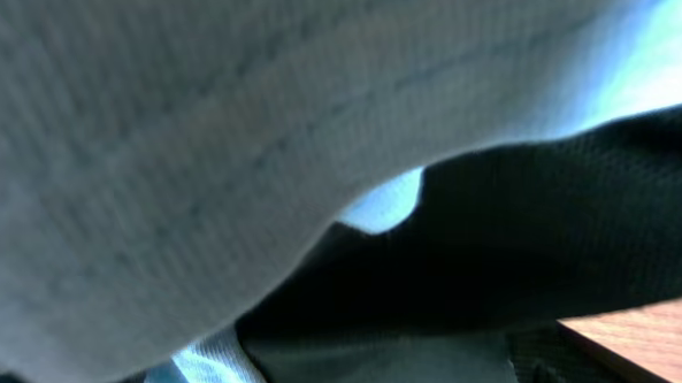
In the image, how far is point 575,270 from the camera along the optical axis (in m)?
0.089

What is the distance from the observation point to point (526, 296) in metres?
0.090

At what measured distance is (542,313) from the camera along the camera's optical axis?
0.088 m

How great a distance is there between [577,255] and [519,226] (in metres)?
0.016

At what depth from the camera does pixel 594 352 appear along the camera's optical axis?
6.9cm

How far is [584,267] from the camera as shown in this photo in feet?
0.288

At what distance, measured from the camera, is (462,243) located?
92 millimetres

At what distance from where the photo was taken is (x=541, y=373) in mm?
83

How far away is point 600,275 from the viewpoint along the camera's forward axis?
87 millimetres

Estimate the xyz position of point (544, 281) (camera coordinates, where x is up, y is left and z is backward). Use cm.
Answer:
(-2.2, -4.9, -9.1)

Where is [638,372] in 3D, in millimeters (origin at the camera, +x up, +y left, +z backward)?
(-30, -50, -63)

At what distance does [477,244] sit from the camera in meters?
0.091

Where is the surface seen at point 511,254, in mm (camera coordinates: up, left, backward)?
(-15, -41, -91)
